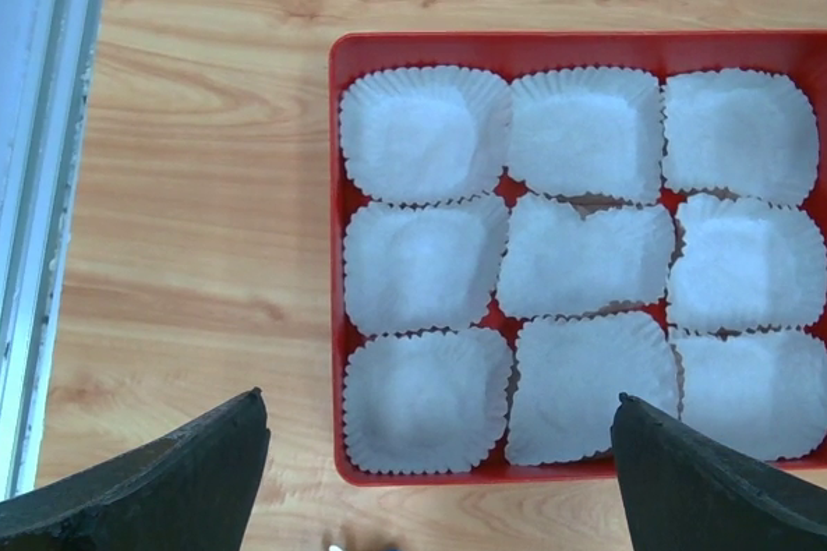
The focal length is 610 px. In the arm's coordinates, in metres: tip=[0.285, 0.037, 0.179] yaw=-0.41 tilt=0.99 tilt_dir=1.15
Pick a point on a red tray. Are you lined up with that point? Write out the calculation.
Red tray: pixel (826, 57)
Spot straight below the gripper: (436, 401)
Offset right in the image ≈ 0.188 m
Offset up in the image ≈ 0.168 m
Image right, in the arm's axes = (cos(yaw), sin(yaw)) = (cos(-0.41), sin(-0.41)) = (0.917, -0.399)
Image up, in the arm's axes = (-sin(yaw), cos(yaw)) = (0.399, 0.917)
Move = offset right × image right + offset up × image up = 0.188 × (0.917, -0.399) + 0.168 × (0.399, 0.917) = (0.239, 0.079) m
Target = tip + move = (0.285, 0.037) + (0.239, 0.079) = (0.524, 0.116) m
Length of the move = √(0.239² + 0.079²) = 0.252 m
Lined up (within 0.02 m)? 0.252 ≥ 0.02, so no
